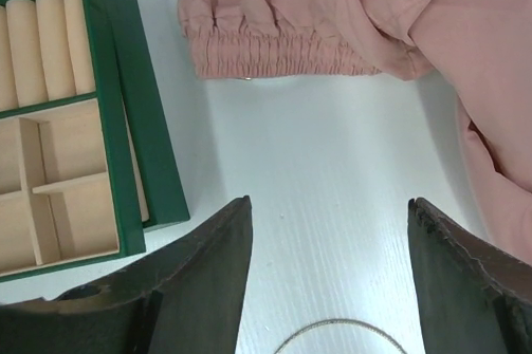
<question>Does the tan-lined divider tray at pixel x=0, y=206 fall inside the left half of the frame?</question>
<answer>yes</answer>
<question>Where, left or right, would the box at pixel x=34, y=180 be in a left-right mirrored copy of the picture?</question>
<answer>right</answer>
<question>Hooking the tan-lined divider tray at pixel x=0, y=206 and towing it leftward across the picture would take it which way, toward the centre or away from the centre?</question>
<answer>away from the centre</answer>
